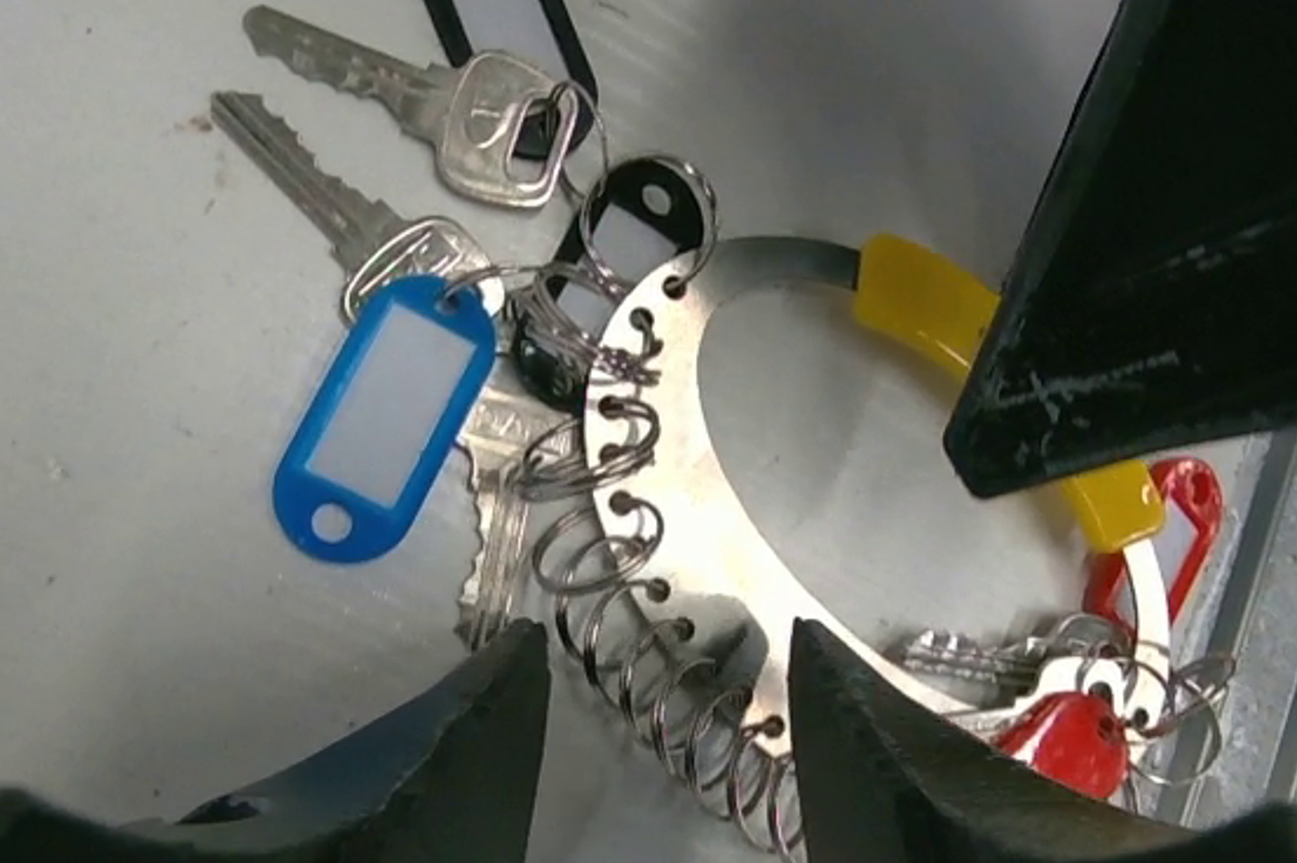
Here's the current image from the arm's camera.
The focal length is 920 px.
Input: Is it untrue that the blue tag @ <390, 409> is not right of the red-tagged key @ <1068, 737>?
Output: No
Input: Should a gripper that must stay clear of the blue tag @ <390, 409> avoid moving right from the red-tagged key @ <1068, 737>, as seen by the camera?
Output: No
